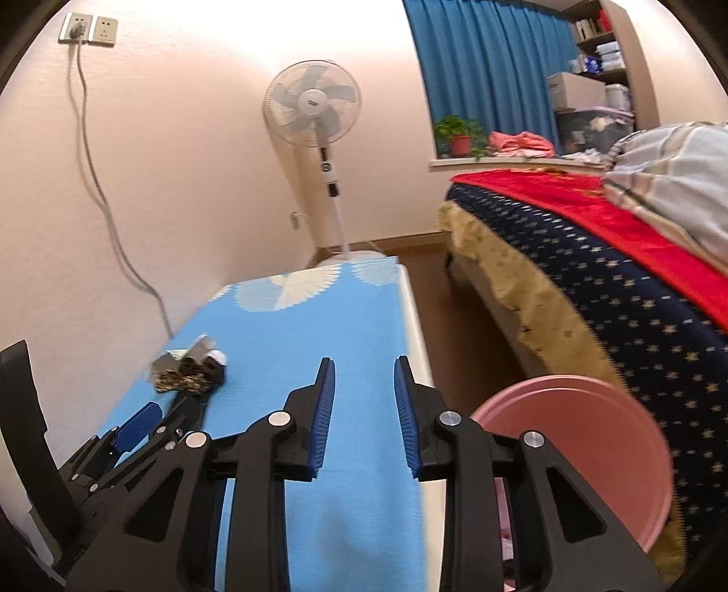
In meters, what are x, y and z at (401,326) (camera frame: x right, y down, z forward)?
(0.050, 0.037, 0.380)

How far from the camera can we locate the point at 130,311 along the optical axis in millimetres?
365

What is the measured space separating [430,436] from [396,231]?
5.224 ft

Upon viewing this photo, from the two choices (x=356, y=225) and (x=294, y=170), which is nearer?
(x=294, y=170)

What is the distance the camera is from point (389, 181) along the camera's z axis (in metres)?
1.460

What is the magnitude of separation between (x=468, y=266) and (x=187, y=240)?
830 mm

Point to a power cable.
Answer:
(111, 218)

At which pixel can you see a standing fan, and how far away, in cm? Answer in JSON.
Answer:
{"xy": [318, 113], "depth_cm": 100.8}

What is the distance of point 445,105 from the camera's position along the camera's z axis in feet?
5.629

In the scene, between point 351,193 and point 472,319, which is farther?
point 351,193

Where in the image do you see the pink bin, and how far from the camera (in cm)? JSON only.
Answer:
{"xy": [578, 433], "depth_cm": 24.2}

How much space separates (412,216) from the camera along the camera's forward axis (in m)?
1.556

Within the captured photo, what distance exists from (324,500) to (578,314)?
0.380 meters

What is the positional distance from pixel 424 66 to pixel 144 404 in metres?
2.456

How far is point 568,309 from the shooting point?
328 mm

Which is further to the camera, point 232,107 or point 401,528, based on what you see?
point 232,107

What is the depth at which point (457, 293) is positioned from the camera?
1.141 meters

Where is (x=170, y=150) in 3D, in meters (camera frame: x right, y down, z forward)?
(-0.445, -0.343, 0.459)

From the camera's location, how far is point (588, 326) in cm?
28.4

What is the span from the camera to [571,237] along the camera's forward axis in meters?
0.320

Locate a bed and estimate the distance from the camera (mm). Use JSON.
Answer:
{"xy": [591, 273], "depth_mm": 273}
